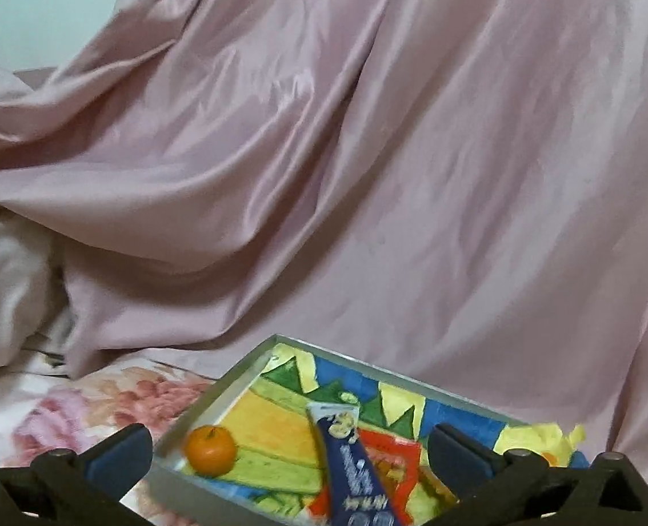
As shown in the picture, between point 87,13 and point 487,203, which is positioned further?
point 87,13

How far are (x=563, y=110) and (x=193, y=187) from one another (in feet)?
1.453

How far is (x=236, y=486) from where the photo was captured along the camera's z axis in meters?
0.244

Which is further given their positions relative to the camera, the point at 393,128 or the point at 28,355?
the point at 393,128

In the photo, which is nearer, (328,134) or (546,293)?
(328,134)

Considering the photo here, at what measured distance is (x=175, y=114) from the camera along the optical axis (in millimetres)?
443

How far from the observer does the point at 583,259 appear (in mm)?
470

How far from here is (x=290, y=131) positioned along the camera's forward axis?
0.433 m

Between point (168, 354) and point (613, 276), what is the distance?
559 mm

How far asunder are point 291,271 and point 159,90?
272mm

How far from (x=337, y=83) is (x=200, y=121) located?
15.3 cm

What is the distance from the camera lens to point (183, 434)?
25.0cm

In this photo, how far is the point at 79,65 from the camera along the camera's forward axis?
1.231 feet

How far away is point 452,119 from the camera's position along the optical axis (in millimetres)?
533

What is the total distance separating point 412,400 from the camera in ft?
1.395

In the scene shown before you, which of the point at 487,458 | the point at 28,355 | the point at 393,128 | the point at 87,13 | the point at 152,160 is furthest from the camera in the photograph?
the point at 87,13

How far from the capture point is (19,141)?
365 mm

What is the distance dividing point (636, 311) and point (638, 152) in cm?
23.9

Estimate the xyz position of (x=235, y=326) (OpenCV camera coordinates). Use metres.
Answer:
(-0.102, 0.072, 0.482)

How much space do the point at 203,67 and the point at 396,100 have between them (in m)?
0.220

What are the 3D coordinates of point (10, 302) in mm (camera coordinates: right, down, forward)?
(-263, 24, 289)

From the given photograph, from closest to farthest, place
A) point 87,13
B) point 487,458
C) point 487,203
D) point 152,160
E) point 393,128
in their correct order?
1. point 487,458
2. point 152,160
3. point 393,128
4. point 487,203
5. point 87,13

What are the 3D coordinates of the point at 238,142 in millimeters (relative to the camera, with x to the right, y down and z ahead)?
(-82, -120, 403)
